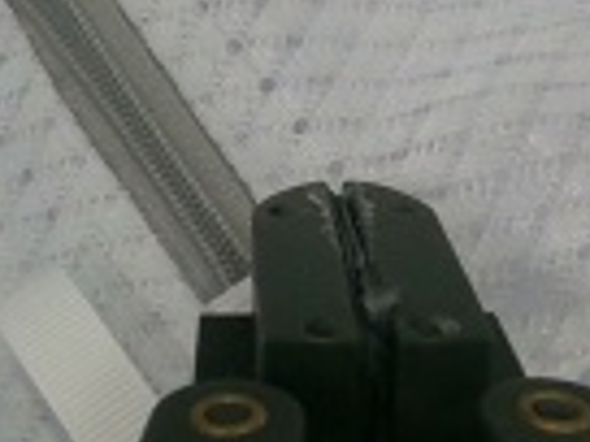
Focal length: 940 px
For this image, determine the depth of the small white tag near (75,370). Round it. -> 10 cm
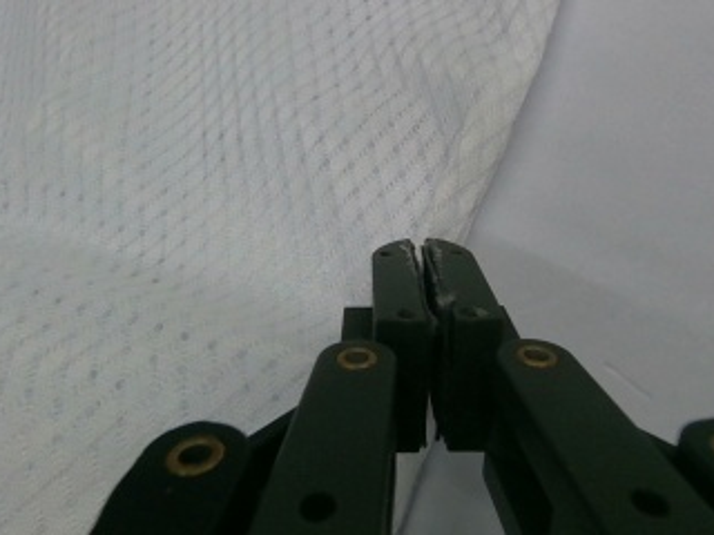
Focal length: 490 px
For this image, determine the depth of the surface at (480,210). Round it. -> 12 cm
